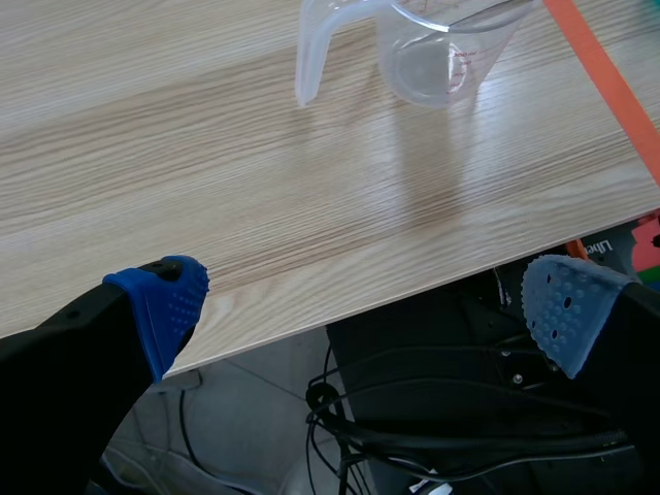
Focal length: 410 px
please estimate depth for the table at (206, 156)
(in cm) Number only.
28
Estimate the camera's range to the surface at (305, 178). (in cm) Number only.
27
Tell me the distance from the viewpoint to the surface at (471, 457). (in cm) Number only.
40
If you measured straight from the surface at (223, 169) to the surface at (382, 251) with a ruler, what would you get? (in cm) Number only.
12
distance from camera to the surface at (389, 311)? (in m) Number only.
0.45
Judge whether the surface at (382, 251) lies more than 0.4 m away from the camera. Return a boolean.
false
